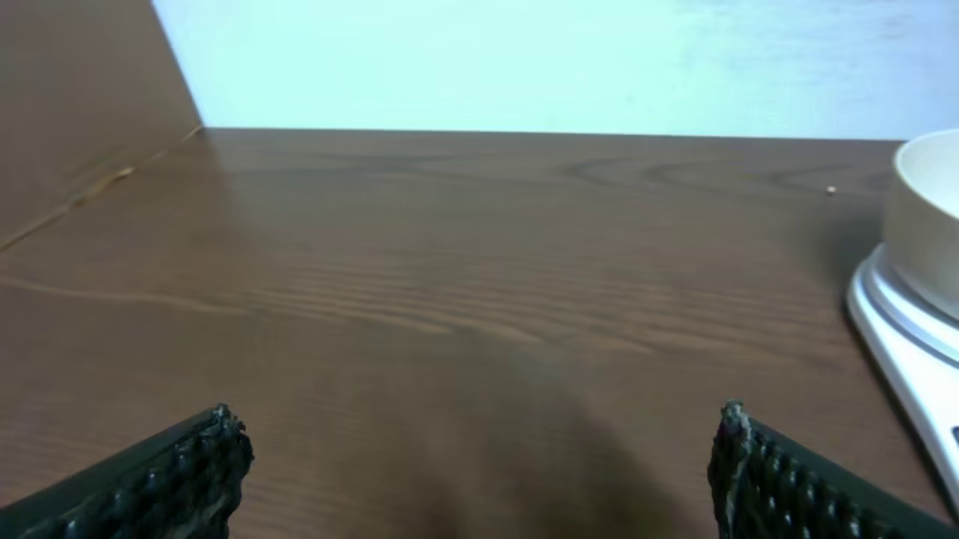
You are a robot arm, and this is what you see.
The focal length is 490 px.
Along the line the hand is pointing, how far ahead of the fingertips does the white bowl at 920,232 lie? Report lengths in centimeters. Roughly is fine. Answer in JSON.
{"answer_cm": 17}
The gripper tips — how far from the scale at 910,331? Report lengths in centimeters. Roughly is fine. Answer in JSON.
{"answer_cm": 30}
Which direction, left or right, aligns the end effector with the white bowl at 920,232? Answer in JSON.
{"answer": "right"}
